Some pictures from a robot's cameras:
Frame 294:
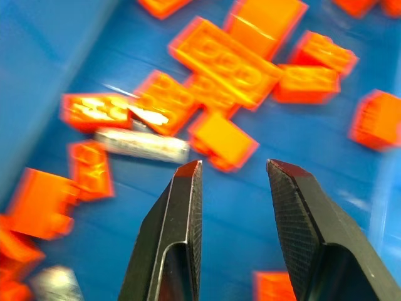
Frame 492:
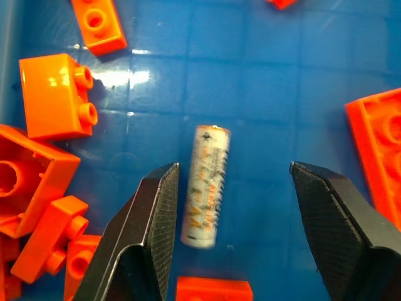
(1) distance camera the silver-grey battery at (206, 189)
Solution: Estimated at 10.2 cm.
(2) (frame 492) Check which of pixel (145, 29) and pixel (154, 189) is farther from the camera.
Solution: Looks like pixel (145, 29).
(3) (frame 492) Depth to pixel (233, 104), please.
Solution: Roughly 11.6 cm.
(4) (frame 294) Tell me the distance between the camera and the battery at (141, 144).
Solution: It's roughly 14.1 cm from the lens.
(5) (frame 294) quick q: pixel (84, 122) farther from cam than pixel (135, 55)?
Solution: No
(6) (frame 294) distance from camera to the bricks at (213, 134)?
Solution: 14.2 cm.
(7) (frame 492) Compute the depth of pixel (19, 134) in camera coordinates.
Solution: It's 9.8 cm away.
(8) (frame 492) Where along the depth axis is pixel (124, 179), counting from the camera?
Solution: Looks like 11.1 cm.
